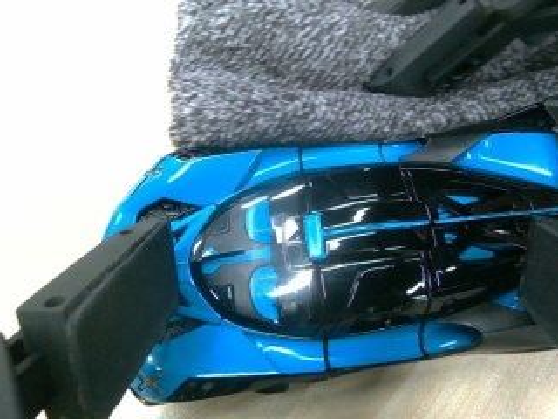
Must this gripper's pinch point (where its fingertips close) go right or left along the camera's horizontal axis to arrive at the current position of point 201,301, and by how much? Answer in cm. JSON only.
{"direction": "left", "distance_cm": 3.8}

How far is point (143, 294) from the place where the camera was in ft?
0.25

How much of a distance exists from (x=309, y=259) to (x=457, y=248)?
0.123 ft

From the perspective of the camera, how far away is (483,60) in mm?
106

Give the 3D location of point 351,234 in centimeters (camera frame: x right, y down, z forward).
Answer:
(1.8, 0.6, 9.1)

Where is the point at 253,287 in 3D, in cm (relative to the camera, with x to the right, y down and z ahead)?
(-0.6, 2.0, 9.7)

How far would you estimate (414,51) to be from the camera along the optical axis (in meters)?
0.11

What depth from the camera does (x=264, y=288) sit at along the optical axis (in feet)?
0.32

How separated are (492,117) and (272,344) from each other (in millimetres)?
93

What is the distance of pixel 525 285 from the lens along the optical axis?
0.08 m

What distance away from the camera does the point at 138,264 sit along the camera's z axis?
7.4 centimetres

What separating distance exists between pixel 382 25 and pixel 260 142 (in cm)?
5.2

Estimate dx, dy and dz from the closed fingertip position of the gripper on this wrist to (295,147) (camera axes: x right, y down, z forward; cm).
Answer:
(-1.4, -2.6, 0.1)

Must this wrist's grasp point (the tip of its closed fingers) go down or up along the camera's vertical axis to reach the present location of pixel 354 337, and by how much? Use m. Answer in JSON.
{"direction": "down", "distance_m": 0.024}

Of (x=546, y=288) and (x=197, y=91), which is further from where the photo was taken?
(x=197, y=91)

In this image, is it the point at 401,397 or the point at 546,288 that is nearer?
the point at 546,288

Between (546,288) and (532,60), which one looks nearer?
(546,288)

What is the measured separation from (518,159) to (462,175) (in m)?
0.02

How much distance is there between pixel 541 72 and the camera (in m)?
0.11

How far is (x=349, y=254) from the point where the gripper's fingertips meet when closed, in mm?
22

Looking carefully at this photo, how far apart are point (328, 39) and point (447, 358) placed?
104 mm

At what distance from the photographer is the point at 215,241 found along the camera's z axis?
4.07 inches

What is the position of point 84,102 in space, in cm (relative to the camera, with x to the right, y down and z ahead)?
(-7.4, -4.1, 15.1)

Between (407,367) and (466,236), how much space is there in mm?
46

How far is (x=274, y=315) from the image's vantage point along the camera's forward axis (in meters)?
0.10
